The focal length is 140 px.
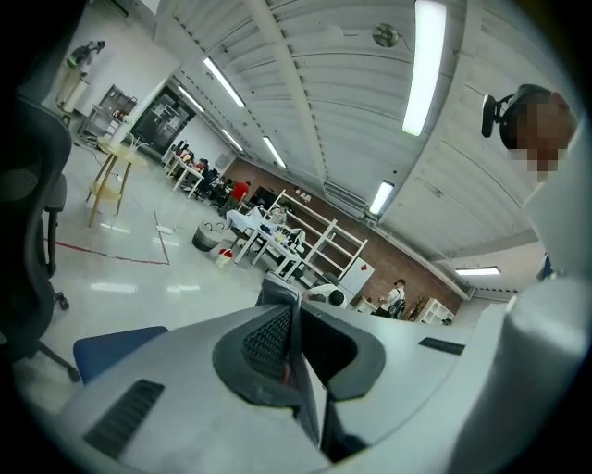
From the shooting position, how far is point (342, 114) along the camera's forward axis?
1.713m

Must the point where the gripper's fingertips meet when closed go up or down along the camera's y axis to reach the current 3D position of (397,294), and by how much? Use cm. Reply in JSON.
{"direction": "down", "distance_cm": 130.9}

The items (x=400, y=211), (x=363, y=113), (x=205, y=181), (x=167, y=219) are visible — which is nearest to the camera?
(x=363, y=113)

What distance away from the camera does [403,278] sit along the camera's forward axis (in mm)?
3421

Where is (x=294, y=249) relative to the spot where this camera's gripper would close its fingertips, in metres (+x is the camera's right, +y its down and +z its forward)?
(-0.006, 0.222, 2.318)

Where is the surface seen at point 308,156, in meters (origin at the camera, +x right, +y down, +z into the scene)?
(0.393, -2.159, 3.620)

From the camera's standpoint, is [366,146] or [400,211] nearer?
[366,146]

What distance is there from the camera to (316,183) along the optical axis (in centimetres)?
458.7

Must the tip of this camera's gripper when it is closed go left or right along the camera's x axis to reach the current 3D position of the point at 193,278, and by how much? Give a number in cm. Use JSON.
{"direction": "left", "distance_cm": 112.9}

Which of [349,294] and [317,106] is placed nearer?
[317,106]

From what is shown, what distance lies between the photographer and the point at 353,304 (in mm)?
3632

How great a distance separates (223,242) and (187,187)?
282.6 centimetres

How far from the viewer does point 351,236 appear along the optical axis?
3647 millimetres

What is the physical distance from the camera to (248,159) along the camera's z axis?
18.116 feet

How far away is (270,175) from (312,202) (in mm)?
2030

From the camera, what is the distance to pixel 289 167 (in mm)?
4791

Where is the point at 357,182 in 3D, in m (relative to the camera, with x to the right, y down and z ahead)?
(1.574, -1.275, 3.206)

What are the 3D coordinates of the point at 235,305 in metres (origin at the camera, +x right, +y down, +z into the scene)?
(-0.684, 0.828, 1.448)

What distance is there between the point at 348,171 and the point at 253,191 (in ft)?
11.852

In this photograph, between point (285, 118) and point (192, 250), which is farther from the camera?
point (285, 118)

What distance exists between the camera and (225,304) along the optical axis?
4.433ft

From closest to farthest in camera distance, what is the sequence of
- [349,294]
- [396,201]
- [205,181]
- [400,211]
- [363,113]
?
1. [363,113]
2. [396,201]
3. [400,211]
4. [349,294]
5. [205,181]

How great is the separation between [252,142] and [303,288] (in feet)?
17.776

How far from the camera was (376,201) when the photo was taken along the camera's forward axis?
101.03 inches

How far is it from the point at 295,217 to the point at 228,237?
6.731ft

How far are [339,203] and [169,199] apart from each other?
4.616 meters

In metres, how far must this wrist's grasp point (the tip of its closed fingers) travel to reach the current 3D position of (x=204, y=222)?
2.187
